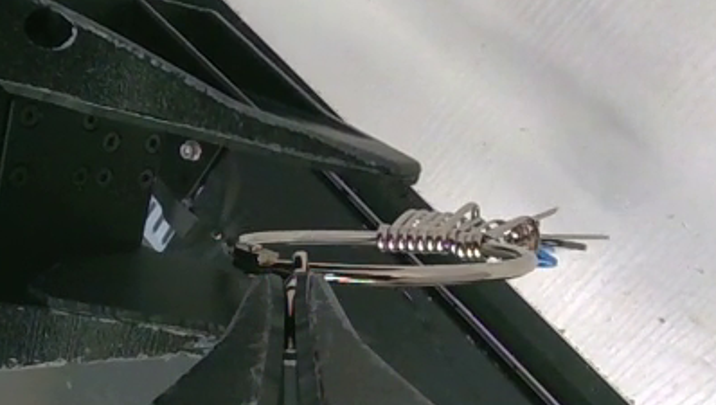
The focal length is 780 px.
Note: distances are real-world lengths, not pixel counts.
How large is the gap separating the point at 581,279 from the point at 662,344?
0.046 meters

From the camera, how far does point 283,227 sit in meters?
0.469

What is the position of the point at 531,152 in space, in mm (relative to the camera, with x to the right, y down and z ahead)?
(84, -25, 390)

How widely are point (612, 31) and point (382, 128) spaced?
127 mm

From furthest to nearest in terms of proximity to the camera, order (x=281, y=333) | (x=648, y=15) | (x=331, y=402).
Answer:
(x=648, y=15)
(x=281, y=333)
(x=331, y=402)

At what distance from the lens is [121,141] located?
0.194 meters

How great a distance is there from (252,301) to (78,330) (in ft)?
0.206

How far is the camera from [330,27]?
435mm

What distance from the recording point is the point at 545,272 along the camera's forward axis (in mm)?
395

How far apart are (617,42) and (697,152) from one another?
0.199ft

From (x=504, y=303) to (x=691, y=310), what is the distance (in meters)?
0.088

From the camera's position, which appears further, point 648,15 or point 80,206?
point 648,15

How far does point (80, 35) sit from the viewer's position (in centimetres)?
15.1

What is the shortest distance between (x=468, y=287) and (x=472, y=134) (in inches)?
3.19

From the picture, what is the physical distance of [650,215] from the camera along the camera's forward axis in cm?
36.9

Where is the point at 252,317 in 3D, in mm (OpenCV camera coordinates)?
(-16, 17, 115)

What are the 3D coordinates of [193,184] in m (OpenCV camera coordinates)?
(-0.108, -0.012, 0.497)

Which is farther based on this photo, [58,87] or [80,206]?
[80,206]

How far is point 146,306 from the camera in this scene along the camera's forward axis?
174 mm

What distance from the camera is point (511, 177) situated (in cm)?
39.7

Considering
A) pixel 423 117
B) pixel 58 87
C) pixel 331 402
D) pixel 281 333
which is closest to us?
pixel 331 402

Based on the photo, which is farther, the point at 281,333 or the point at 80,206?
the point at 80,206

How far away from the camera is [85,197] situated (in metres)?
0.191
